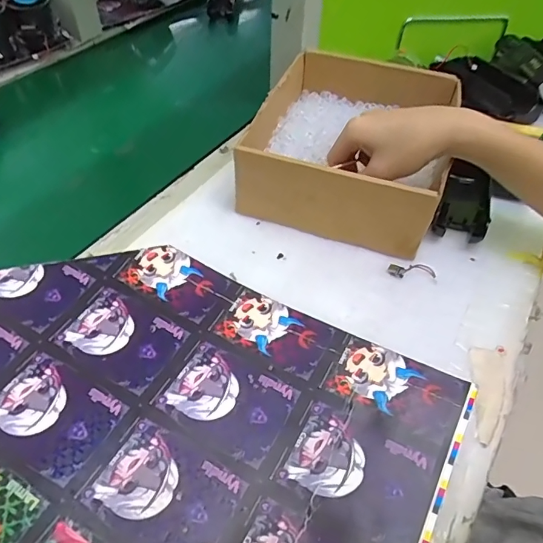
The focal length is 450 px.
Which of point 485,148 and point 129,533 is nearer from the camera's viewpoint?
point 129,533

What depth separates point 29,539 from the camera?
24.6 cm

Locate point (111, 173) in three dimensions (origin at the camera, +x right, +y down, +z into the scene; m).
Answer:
(-0.271, -0.166, 0.768)

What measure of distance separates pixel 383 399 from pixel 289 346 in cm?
7.3

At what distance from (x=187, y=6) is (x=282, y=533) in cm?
78.9

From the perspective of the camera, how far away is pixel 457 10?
20.77 inches

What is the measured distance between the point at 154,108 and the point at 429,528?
78.8 centimetres

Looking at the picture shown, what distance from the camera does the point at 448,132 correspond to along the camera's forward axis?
1.086 feet

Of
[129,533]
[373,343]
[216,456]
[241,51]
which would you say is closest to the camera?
[129,533]

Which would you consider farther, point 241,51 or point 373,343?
point 241,51

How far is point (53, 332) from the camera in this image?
0.329m

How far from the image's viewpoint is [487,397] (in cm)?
30.6

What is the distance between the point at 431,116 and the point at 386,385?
20.1cm

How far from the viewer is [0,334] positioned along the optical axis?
0.326 meters

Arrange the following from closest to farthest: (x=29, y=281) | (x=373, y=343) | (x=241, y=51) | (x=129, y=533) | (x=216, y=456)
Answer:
(x=129, y=533) < (x=216, y=456) < (x=373, y=343) < (x=29, y=281) < (x=241, y=51)

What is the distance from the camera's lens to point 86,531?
9.82 inches

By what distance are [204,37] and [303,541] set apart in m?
0.782

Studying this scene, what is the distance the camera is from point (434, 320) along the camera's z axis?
0.348m

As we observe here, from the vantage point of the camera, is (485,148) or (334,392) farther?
(485,148)

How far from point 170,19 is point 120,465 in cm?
74.5

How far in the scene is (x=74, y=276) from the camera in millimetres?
359

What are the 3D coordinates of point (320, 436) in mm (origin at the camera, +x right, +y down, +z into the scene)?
(31, 103, 286)

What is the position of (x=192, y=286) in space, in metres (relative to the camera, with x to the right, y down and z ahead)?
(-0.062, 0.012, 0.359)
